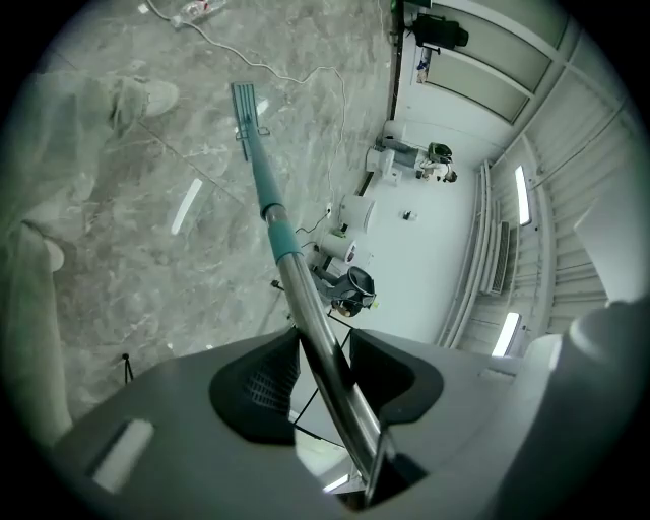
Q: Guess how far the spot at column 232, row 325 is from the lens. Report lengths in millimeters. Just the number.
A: 1035
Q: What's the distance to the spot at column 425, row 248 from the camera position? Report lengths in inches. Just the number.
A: 101.2
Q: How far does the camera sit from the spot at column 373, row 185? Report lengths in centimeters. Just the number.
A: 301.7
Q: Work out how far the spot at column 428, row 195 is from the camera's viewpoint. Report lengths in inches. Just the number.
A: 107.5
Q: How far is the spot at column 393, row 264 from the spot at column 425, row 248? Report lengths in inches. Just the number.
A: 27.6
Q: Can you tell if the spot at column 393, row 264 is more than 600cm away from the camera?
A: Nope
